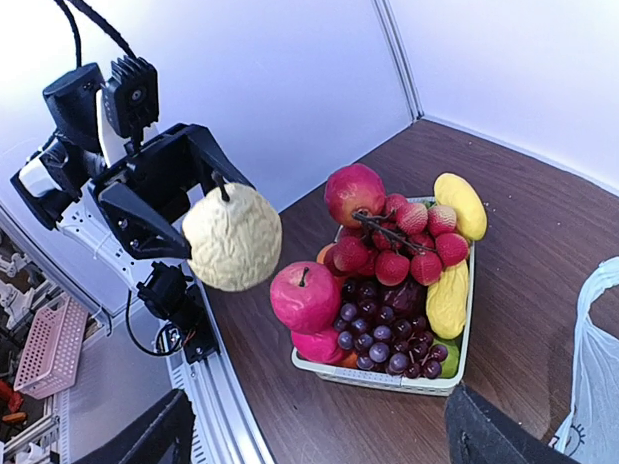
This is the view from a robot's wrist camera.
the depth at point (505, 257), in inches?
18.3 inches
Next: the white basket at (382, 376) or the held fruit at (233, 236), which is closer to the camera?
the held fruit
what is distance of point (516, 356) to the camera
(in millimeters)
358 millimeters
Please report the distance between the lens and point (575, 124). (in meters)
0.467 meters
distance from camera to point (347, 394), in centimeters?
42.4 centimeters
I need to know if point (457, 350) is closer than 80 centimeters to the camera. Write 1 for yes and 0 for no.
1
